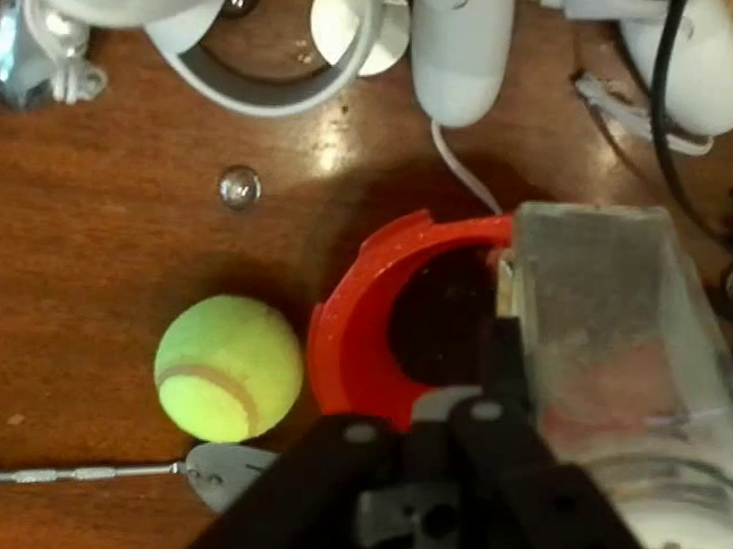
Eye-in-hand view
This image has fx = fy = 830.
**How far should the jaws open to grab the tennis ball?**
2.4 in.

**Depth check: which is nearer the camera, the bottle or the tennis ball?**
The bottle.

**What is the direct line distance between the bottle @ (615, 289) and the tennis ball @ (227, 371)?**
8.4 in.

